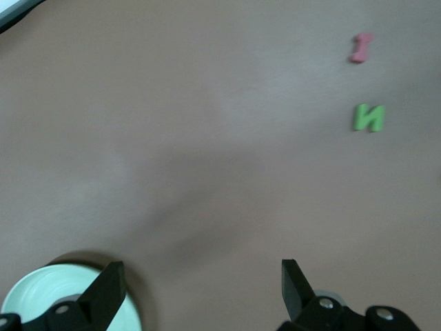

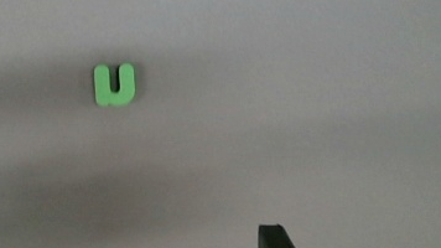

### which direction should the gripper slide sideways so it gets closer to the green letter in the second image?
Left

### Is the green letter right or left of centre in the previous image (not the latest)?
Right

